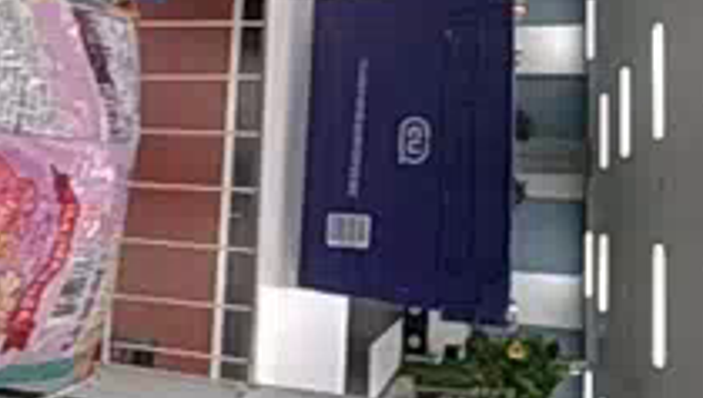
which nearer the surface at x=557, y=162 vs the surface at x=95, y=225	The surface at x=95, y=225.
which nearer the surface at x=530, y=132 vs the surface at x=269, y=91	The surface at x=269, y=91.
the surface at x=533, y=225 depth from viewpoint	7.64 m.
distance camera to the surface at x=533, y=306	7.71 m.
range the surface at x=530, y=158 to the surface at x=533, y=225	0.67 m.
